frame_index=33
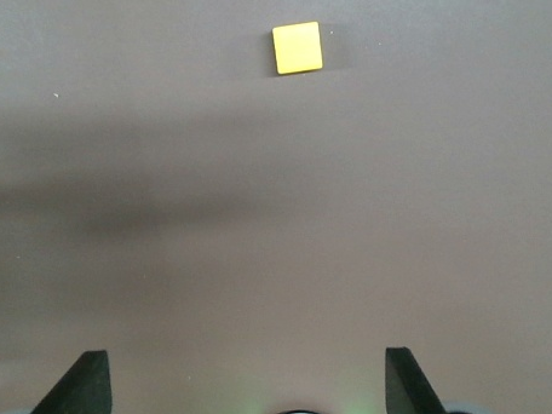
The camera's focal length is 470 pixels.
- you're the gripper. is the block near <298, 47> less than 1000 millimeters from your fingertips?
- Yes
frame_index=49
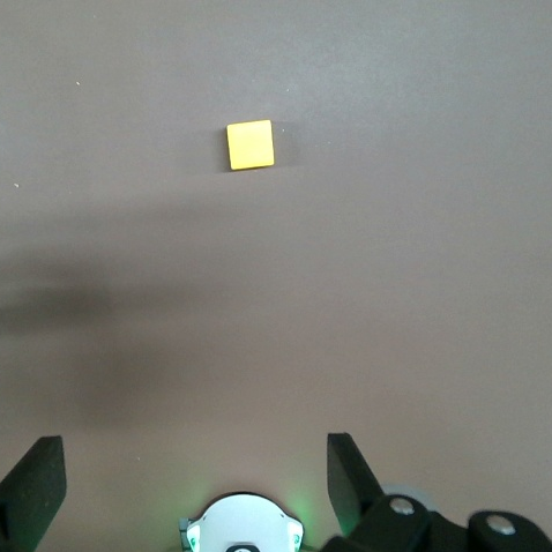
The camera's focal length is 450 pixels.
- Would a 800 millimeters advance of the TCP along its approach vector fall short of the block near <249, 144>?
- No
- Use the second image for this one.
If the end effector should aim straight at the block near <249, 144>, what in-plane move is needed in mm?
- 41 millimeters to the right, 174 millimeters up
